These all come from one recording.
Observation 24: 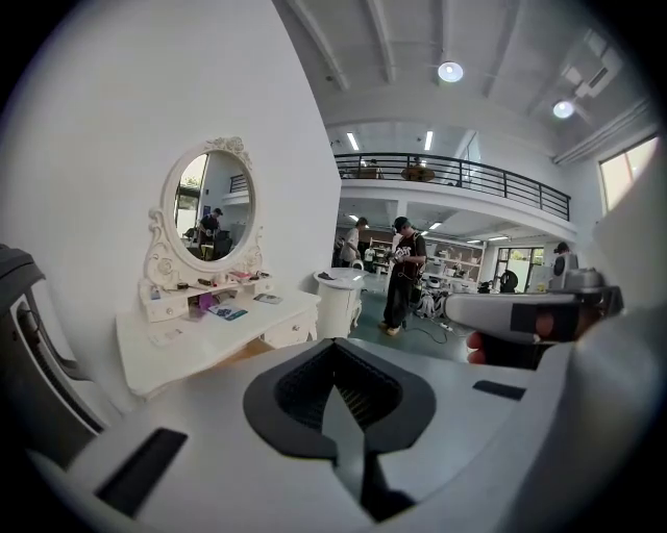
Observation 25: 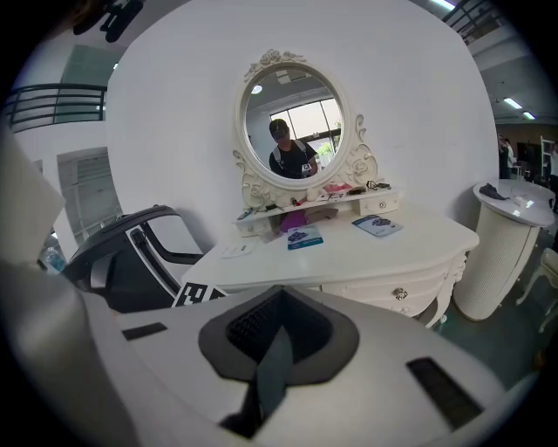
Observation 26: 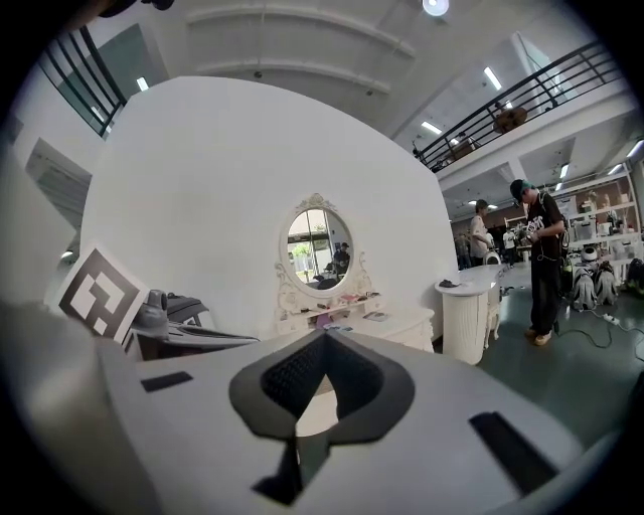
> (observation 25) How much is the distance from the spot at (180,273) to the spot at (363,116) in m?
1.08 m
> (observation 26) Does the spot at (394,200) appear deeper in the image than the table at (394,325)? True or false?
True
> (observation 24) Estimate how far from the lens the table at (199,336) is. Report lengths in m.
0.40 m
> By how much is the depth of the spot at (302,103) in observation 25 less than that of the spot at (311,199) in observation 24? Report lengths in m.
0.99 m
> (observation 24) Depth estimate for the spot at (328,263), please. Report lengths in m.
2.20 m
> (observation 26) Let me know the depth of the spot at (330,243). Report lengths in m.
1.06 m
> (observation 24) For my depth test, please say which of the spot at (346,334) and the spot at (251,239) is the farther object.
The spot at (346,334)
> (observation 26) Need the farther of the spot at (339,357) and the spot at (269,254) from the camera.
The spot at (269,254)
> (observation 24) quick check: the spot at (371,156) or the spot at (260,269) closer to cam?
The spot at (260,269)
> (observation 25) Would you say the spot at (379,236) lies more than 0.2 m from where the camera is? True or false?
True
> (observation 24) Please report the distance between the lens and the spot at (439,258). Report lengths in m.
3.30 m
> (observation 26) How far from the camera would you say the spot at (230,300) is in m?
0.80 m
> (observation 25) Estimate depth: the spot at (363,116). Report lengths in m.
0.41 m
